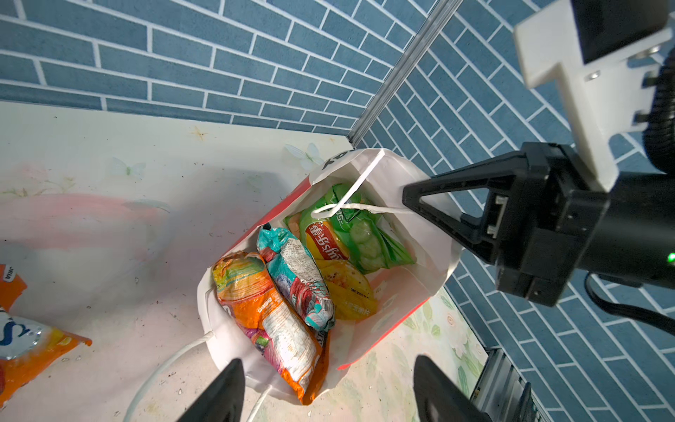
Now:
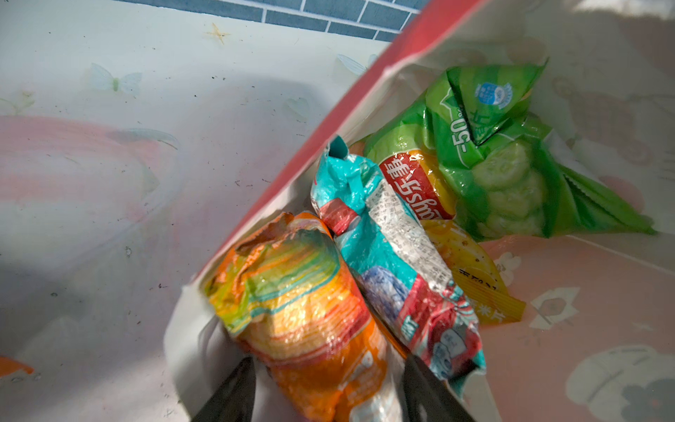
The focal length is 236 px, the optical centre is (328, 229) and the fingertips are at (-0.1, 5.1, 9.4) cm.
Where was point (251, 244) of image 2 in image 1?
[228, 258]
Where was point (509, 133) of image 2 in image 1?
[359, 217]
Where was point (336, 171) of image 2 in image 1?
[266, 234]
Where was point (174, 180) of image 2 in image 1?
[167, 233]
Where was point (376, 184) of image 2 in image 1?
[286, 240]
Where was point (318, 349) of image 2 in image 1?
[250, 295]
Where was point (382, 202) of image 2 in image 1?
[286, 247]
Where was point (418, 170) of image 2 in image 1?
[326, 231]
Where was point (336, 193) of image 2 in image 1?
[267, 243]
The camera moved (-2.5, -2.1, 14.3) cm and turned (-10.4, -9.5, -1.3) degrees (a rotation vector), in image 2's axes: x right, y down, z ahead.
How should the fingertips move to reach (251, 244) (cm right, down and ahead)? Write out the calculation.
Same point in image 1: (228, 258)
Lens distortion: small, but non-square pixels can throw off triangulation
Estimated depth ≈ 9.1 cm
Right of the camera = (x − centre x) × depth ÷ focal length = (251 − 328) × 9.1 ÷ 236 = -3.0 cm
Down from the camera = (y − centre y) × depth ÷ focal length = (244 − 229) × 9.1 ÷ 236 = 0.6 cm
Offset = (right, down, depth) − fingertips = (-3.0, 0.6, 9.1) − (-0.1, 5.1, 9.4) = (-2.9, -4.5, -0.3) cm
Between the fingers? no
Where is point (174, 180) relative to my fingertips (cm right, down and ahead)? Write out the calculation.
Same point in image 1: (167, 233)
Lens distortion: small
With the camera's turn undone = (167, 233) rotated by (10.4, 9.5, 1.3) degrees = (218, 188)
Disparity in x = 218 − 174 = 44 px
Pixels from centre = 218 − 328 = -110 px
Depth = (focal length × move right − pixels from centre × move ahead) ÷ disparity = (236 × (-2.5) − (-110) × 14.3) ÷ 44 = (-590 − (-1573)) ÷ 44 = 983 ÷ 44 = 22.3 cm
Right of the camera ≈ -14.6 cm
Down from the camera ≈ -4.4 cm
Offset = (right, down, depth) − fingertips = (-14.6, -4.4, 22.3) − (-0.1, 5.1, 9.4) = (-14.5, -9.5, 12.9) cm
Between the fingers? no
